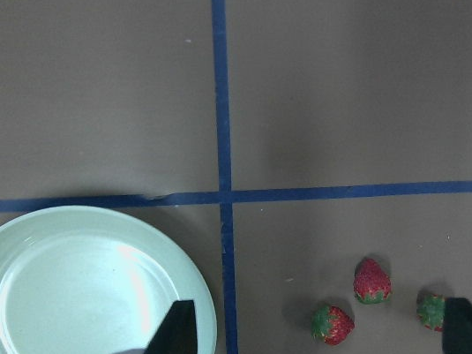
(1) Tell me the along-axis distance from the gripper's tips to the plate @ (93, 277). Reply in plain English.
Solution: The along-axis distance from the fingertips to the plate @ (93, 277) works out to 11.7 cm.
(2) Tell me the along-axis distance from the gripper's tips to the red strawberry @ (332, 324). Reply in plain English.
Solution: The along-axis distance from the fingertips to the red strawberry @ (332, 324) works out to 13.7 cm.
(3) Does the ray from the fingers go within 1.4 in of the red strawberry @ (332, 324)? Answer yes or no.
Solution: no
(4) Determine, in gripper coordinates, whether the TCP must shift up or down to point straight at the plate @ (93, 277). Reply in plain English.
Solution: To aim directly at the plate @ (93, 277), the end effector must shift, in its own frame, down.
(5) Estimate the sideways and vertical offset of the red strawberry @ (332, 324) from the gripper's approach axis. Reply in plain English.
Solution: Aligning the claw with the red strawberry @ (332, 324) in gripper coordinates takes 1.7 cm to the right and 7.7 cm down.
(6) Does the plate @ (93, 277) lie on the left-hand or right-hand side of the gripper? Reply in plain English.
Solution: The side of the gripper that the plate @ (93, 277) is on is the left.
